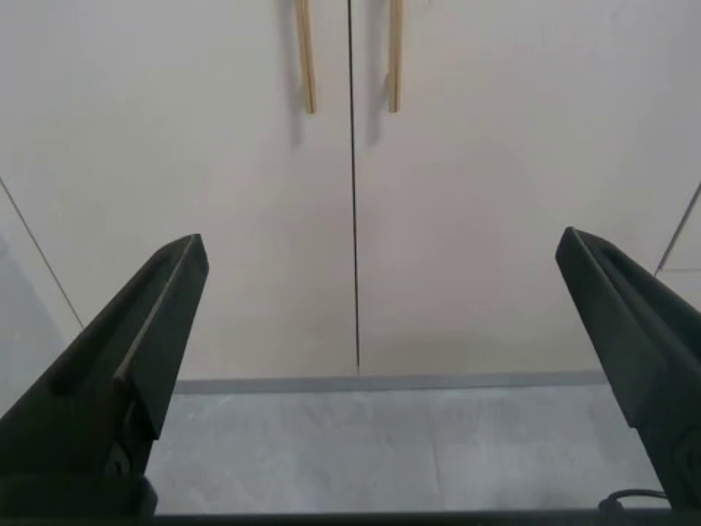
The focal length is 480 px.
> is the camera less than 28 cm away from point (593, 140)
No.
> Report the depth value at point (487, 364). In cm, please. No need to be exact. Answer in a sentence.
I'd say 78 cm.
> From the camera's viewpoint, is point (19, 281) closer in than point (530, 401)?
Yes.
